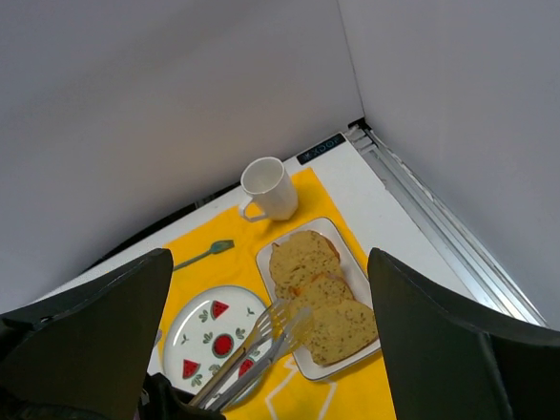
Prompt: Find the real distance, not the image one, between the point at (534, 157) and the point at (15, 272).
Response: ~97.6 cm

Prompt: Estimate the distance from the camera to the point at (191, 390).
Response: ~60.1 cm

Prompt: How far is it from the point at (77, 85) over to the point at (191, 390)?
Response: ~52.2 cm

